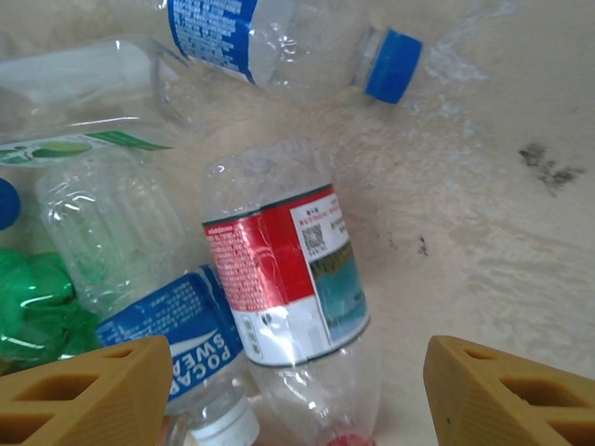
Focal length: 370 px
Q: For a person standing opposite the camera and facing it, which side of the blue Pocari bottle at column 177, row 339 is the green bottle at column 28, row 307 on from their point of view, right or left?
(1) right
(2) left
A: (1) right
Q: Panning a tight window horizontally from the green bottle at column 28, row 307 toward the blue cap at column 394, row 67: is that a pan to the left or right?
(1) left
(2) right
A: (2) right
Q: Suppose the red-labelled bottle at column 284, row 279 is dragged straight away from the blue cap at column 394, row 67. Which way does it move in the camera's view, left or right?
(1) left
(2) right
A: (1) left
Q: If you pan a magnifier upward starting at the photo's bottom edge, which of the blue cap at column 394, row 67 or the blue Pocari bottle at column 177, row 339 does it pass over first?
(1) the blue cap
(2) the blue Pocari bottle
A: (2) the blue Pocari bottle
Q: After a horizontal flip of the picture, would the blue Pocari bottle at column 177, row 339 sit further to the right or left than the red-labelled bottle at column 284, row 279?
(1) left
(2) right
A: (2) right
